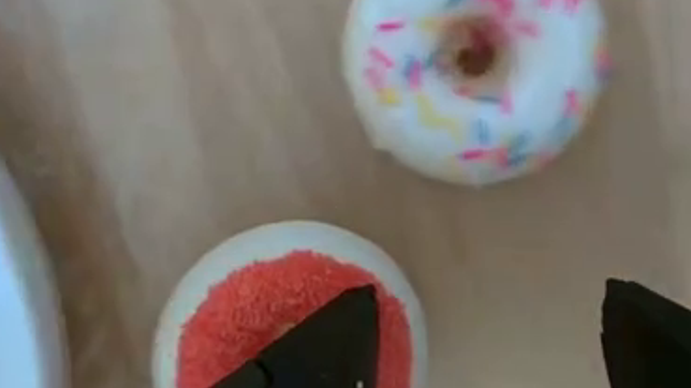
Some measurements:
Where along the depth axis is the white sprinkled donut seen at [470, 47], counting from the camera (mm)? Roughly is fine. Don't use digits.
One hundred fifteen millimetres

lateral/vertical alignment correction for the white sprinkled donut seen at [470, 47]
In mm, please. Roughly is fine. Don't use digits.
Two millimetres to the left, forty-two millimetres up

